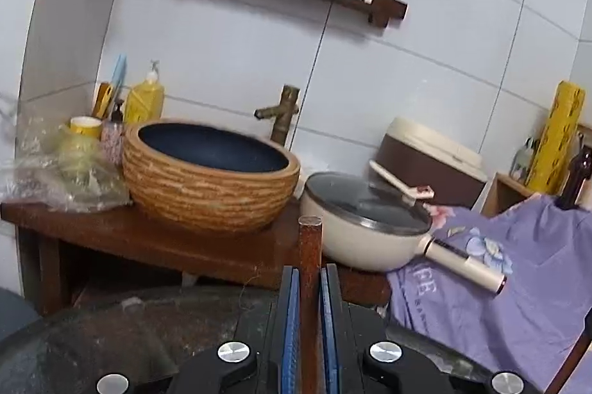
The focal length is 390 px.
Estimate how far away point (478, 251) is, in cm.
75.4
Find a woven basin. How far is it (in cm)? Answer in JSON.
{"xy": [207, 179], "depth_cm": 66.1}
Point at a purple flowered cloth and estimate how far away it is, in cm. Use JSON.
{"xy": [556, 257], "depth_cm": 83.5}
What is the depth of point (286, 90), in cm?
97.4
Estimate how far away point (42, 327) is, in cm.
38.1
